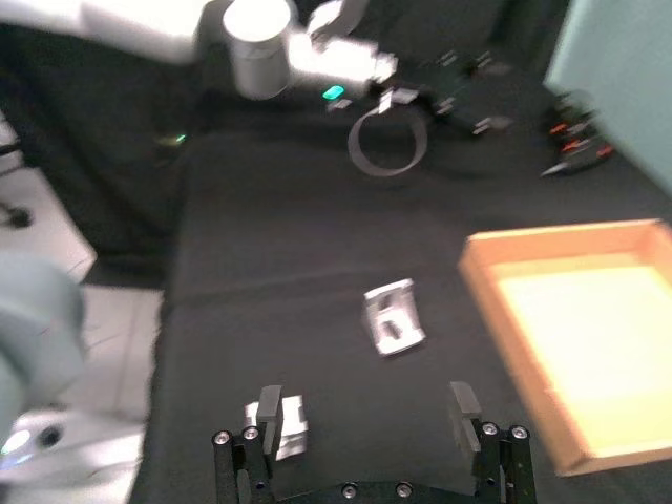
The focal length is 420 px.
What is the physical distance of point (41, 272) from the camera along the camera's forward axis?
354 millimetres

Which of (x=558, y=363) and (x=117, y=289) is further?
(x=117, y=289)

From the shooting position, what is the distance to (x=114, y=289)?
1258mm

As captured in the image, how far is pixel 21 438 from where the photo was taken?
27.73 inches

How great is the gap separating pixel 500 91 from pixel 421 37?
29.6 centimetres

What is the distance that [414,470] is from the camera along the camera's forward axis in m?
0.279

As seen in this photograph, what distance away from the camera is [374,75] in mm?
418

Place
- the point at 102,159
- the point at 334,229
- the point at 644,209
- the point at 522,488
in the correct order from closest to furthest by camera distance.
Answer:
the point at 522,488 → the point at 334,229 → the point at 644,209 → the point at 102,159

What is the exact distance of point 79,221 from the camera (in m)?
1.176

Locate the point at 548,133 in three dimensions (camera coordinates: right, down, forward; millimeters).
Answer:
(308, -172, 593)

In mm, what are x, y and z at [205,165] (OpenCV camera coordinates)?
(-157, -106, 500)

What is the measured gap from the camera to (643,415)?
0.313 metres

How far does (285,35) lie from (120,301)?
107.9 centimetres

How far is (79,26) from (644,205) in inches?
26.11

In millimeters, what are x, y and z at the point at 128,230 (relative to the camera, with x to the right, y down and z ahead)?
(-617, -67, 1230)

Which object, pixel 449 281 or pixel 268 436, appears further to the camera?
pixel 449 281

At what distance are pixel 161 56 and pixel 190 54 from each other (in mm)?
31

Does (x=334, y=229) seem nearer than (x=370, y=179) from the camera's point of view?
Yes

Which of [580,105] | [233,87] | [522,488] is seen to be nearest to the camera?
[522,488]

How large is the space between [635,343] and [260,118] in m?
0.503

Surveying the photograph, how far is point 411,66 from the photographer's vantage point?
1.425 feet

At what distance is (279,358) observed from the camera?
0.331m

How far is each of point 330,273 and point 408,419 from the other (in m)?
0.150
